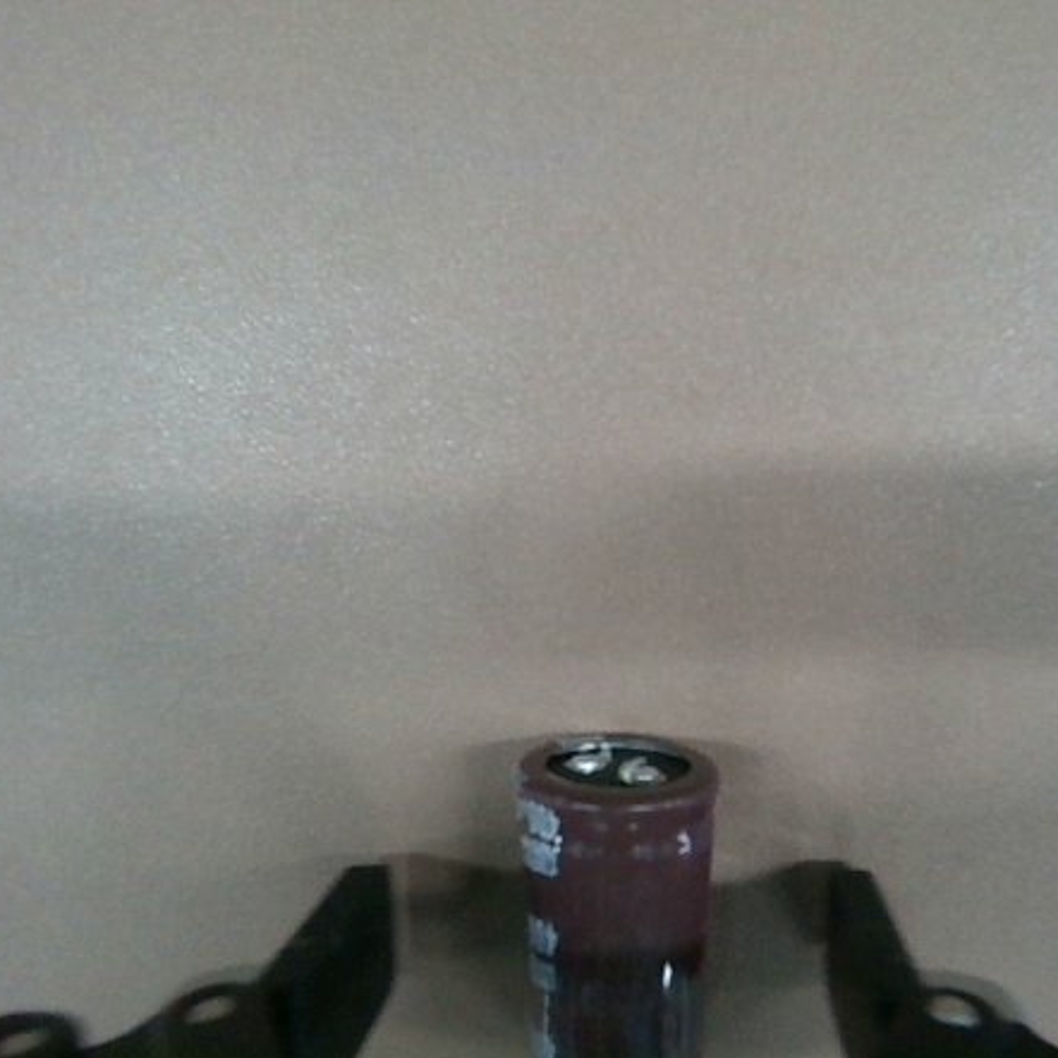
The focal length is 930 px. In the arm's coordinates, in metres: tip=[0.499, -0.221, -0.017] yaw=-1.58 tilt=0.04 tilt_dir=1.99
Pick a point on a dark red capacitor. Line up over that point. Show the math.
Dark red capacitor: at (616, 925)
Where the gripper would land: (607, 935)
Gap right in the image ≈ 0.005 m
Gap up in the image ≈ 0.021 m
Image right, in the arm's axes = (cos(yaw), sin(yaw)) = (cos(-1.58), sin(-1.58)) = (-0.009, -1.000)
Image up, in the arm's axes = (-sin(yaw), cos(yaw)) = (1.000, -0.009)
Move = gap right × image right + gap up × image up = 0.005 × (-0.009, -1.000) + 0.021 × (1.000, -0.009) = (0.021, -0.005) m
Target = tip + move = (0.499, -0.221) + (0.021, -0.005) = (0.520, -0.226) m
Distance to move = √(0.021² + (-0.005)²) = 0.022 m
Lined up before the move (within 0.02 m)? 0.022 ≥ 0.02, so no
